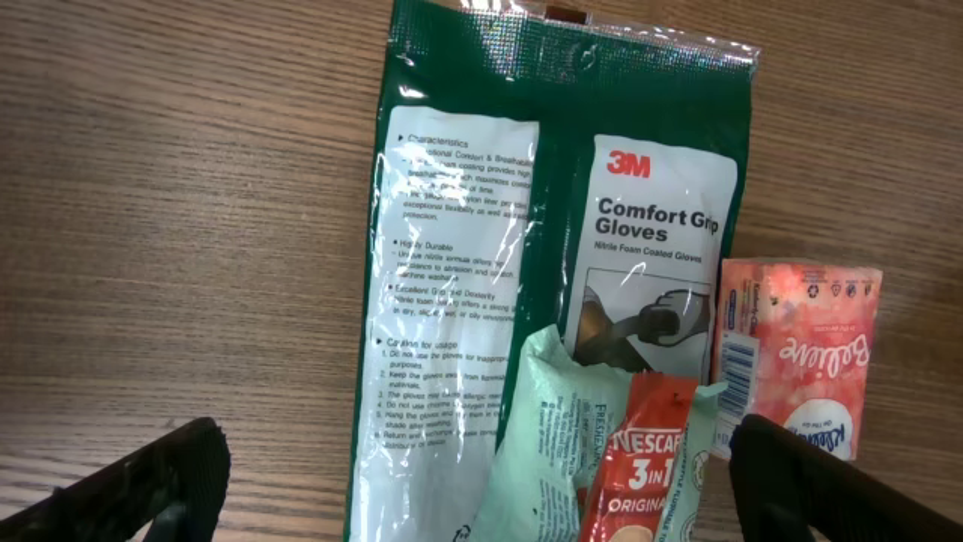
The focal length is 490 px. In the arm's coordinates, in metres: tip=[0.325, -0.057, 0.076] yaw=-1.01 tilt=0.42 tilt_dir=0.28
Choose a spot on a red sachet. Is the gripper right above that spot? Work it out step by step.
Red sachet: pixel (634, 479)
Spot straight below the gripper: (453, 360)
Error right in the picture: about 0.046 m
Error up in the picture: about -0.024 m
Picture right, in the arm's axes = (cos(yaw), sin(yaw)) = (cos(-1.01), sin(-1.01)) = (0.532, -0.847)
Picture up, in the arm's axes = (-sin(yaw), cos(yaw)) = (0.847, 0.532)
Move = error right * picture right + error up * picture up = 0.046 * (0.532, -0.847) + (-0.024) * (0.847, 0.532) = (0.004, -0.052) m
New position = tip + move = (0.325, -0.057) + (0.004, -0.052) = (0.329, -0.109) m
Distance to move = sqrt(0.004^2 + (-0.052)^2) = 0.052 m
Lined up (within 0.02 m)? 0.052 >= 0.02, so no
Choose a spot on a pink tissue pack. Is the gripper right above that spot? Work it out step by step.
Pink tissue pack: pixel (798, 307)
Spot straight below the gripper: (453, 360)
Error right in the picture: about 0.116 m
Error up in the picture: about 0.019 m
Picture right, in the arm's axes = (cos(yaw), sin(yaw)) = (cos(-1.01), sin(-1.01)) = (0.532, -0.847)
Picture up, in the arm's axes = (-sin(yaw), cos(yaw)) = (0.847, 0.532)
Move = error right * picture right + error up * picture up = 0.116 * (0.532, -0.847) + 0.019 * (0.847, 0.532) = (0.078, -0.088) m
New position = tip + move = (0.325, -0.057) + (0.078, -0.088) = (0.403, -0.145) m
Distance to move = sqrt(0.078^2 + (-0.088)^2) = 0.118 m
Lined up (within 0.02 m)? 0.118 >= 0.02, so no
